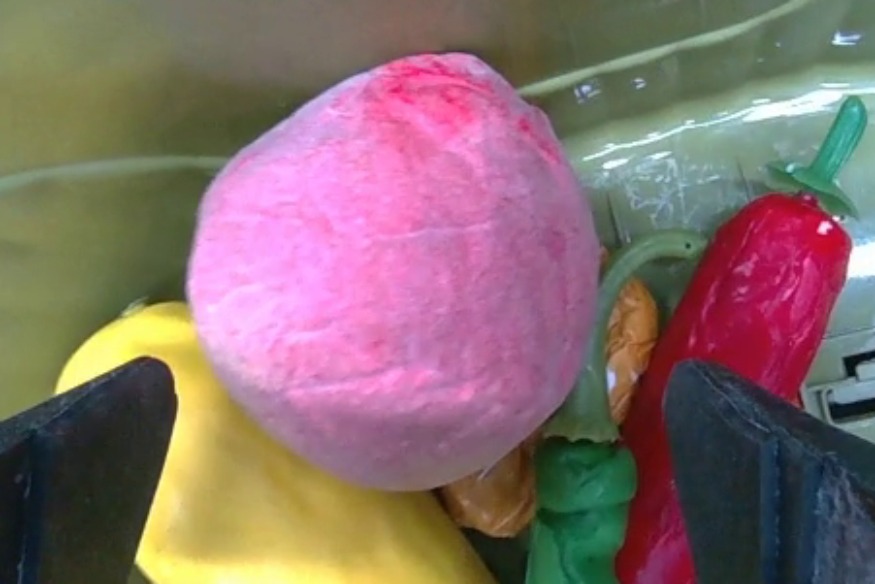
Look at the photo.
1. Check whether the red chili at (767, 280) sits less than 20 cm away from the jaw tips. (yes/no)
Yes
